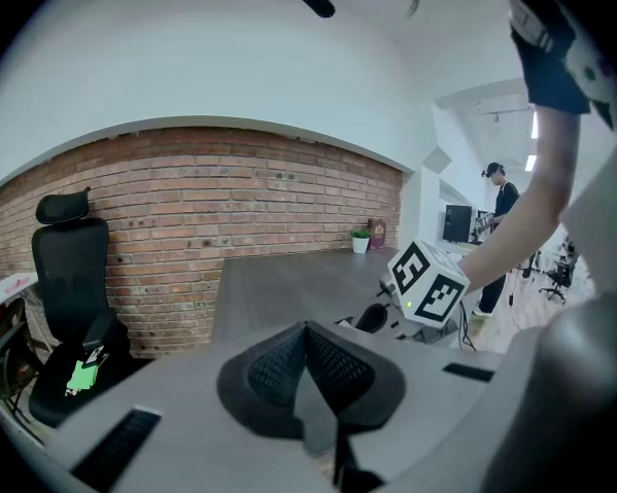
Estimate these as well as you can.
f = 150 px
| farther target (the spot at pixel (407, 203), the spot at pixel (349, 347)) | the spot at pixel (407, 203) |
| spatial distance the spot at pixel (407, 203) to the spot at pixel (361, 225) | 55.4cm |
| lens-to-spot at pixel (361, 225) distance | 111.9cm |
